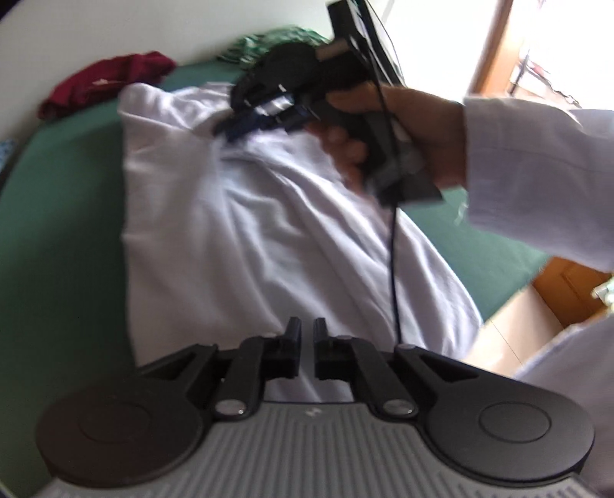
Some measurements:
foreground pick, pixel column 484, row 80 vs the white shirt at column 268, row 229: white shirt at column 268, row 229
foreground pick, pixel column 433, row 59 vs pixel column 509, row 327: pixel column 433, row 59
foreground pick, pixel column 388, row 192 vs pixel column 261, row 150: pixel column 388, row 192
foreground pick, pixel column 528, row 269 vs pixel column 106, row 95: pixel column 528, row 269
